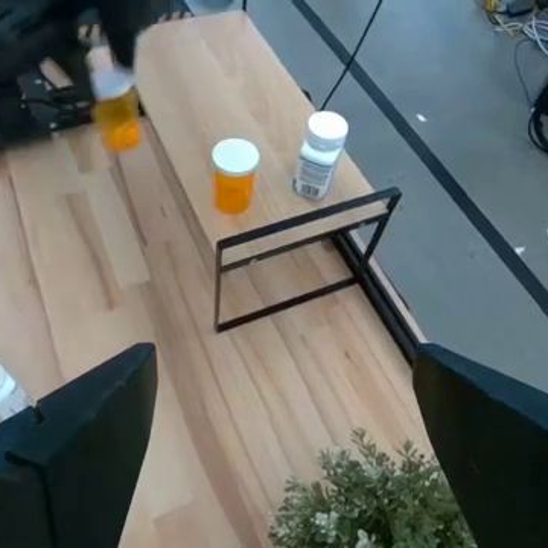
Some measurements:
Quick one: in the hand's frame, is the translucent orange medicine bottle seen at (117, 101) up or down from the tool line, and how far? No need to be exact. Reply in plain English.

In the gripper frame, the vertical correction needed to align with the translucent orange medicine bottle seen at (117, 101) is 5 centimetres up.

For the next grasp on the translucent orange medicine bottle seen at (117, 101), shift left or shift right? Reply in plain English.

Relative to the gripper, the translucent orange medicine bottle seen at (117, 101) is on the left.

How far in front of the tool tip does the white cap seen at (236, 157) sit along the approach axis, ignoring sideways offset? No need to be exact. Reply in plain English.

The gripper's remaining advance to be level with the white cap seen at (236, 157) is 39 centimetres.

How far into the scene is the translucent orange medicine bottle seen at (117, 101), counting from the camera? No need to be exact. Reply in plain English.

The distance from the camera to the translucent orange medicine bottle seen at (117, 101) is 45 centimetres.

